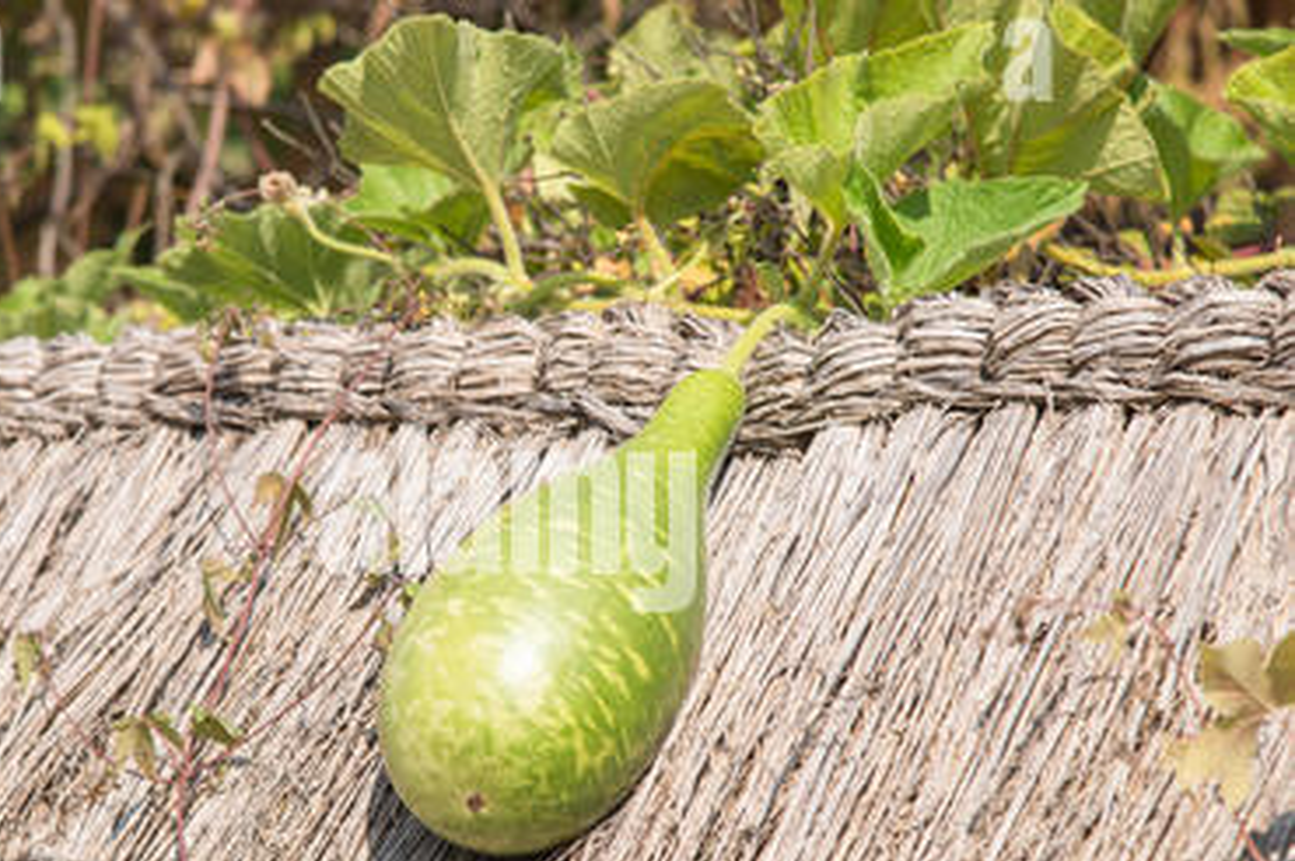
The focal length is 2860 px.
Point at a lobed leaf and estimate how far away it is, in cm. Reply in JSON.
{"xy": [446, 96], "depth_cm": 194.8}
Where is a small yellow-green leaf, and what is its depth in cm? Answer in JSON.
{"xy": [1216, 761], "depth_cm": 143.9}
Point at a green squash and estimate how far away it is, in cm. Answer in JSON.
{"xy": [561, 638], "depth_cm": 157.6}
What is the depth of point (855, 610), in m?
1.66
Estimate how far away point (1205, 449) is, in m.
1.62
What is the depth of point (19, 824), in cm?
179.3
